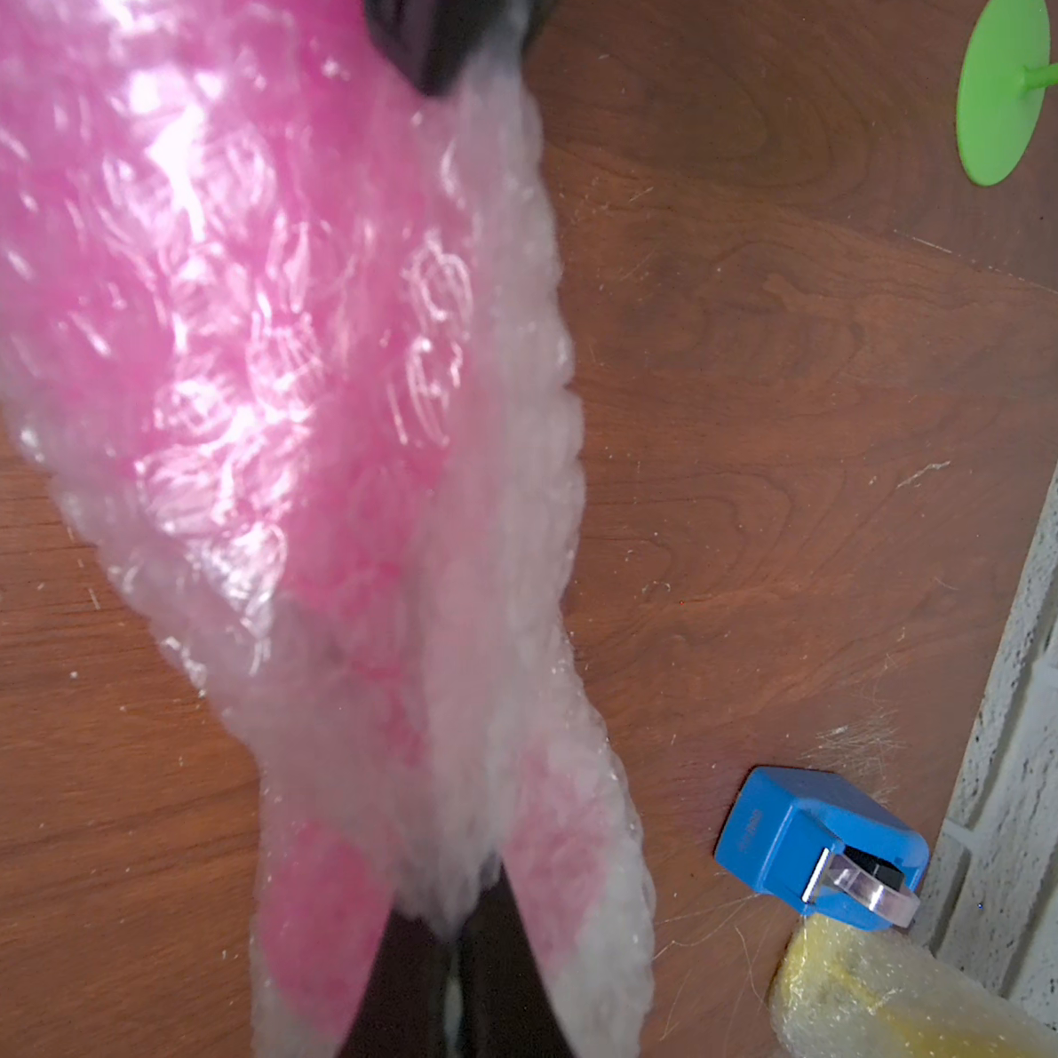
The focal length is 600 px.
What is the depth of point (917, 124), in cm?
23.2
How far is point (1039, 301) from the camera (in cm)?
32.0
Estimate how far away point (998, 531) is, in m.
0.37
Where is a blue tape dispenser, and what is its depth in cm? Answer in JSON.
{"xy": [814, 841], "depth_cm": 27.8}
